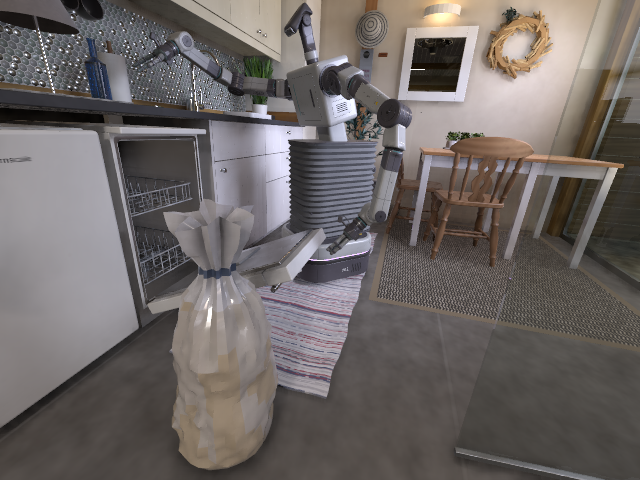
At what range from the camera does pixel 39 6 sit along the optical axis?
0.90 meters

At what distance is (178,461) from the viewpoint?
2.479 feet

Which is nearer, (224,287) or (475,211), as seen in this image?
(224,287)

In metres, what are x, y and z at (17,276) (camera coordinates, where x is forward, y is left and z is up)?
(0.758, 0.798, -0.096)

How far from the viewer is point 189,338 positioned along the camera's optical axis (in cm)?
62.9

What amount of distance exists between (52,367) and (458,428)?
125.1cm

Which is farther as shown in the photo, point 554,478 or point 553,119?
point 553,119

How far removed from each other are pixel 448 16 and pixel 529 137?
4.225ft

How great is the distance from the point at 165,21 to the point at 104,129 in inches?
52.68

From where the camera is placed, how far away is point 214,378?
63.3cm

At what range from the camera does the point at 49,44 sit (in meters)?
1.25

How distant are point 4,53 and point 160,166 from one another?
0.64m

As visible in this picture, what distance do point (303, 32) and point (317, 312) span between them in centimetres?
131.5

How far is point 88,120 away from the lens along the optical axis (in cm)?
144.8

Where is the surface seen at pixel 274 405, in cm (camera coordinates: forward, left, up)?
(92.2, 14.6, -53.1)

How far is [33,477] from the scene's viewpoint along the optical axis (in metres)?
0.71

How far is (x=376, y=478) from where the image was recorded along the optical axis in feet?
2.43

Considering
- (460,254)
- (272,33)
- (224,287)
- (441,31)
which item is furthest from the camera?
(441,31)

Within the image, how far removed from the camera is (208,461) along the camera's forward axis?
711mm

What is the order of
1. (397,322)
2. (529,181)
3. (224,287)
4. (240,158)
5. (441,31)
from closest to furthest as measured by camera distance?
(224,287)
(397,322)
(240,158)
(529,181)
(441,31)

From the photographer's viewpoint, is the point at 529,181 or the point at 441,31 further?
the point at 441,31

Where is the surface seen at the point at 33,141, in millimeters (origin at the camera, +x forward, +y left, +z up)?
(750, 748, 257)

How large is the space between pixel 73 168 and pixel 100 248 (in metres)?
0.27
